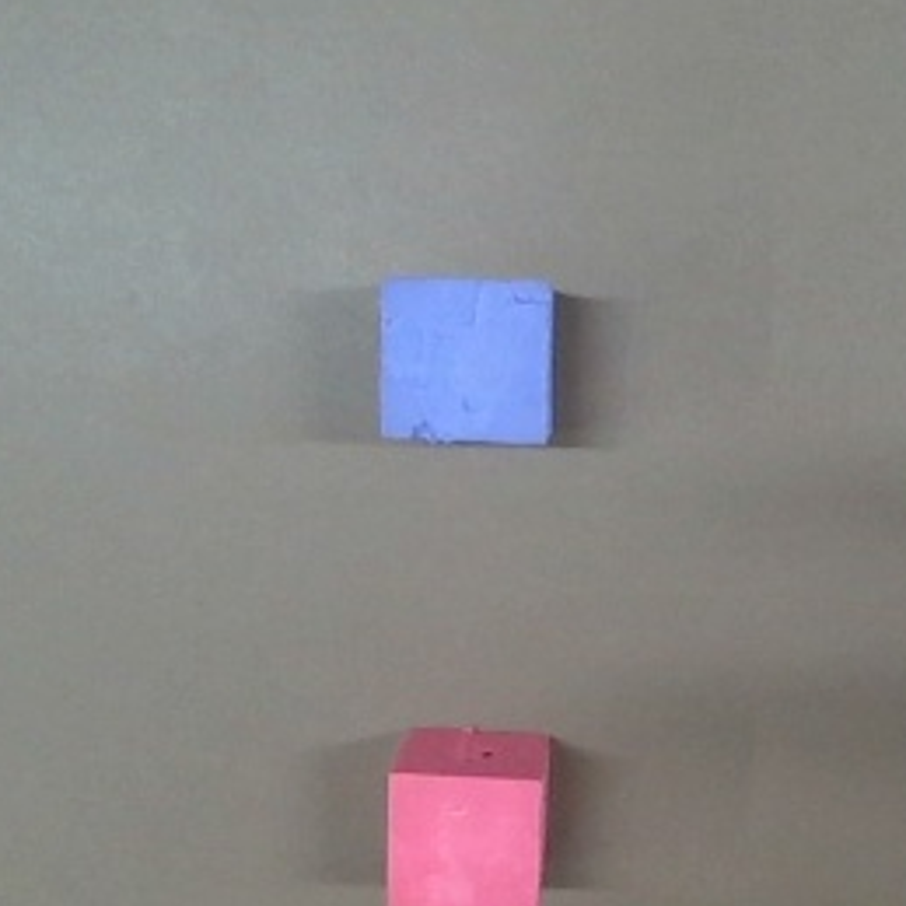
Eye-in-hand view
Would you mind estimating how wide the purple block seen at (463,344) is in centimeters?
6.1 centimetres

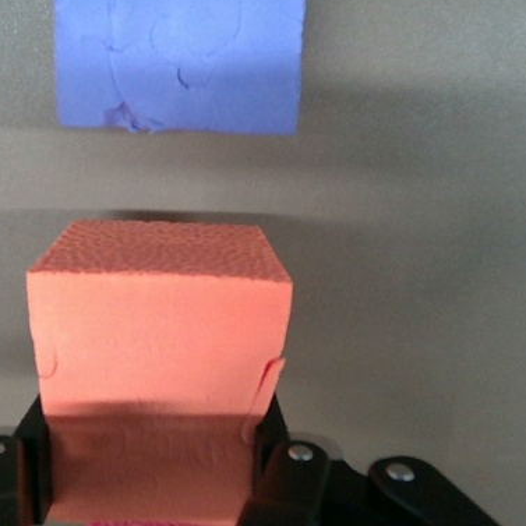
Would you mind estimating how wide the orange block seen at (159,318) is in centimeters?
5.5 centimetres

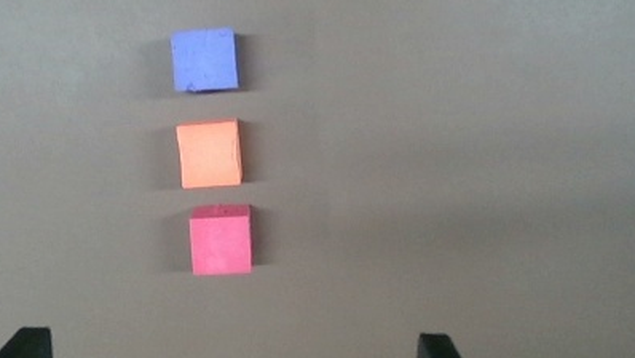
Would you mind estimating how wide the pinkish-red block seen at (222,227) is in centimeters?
6.1 centimetres

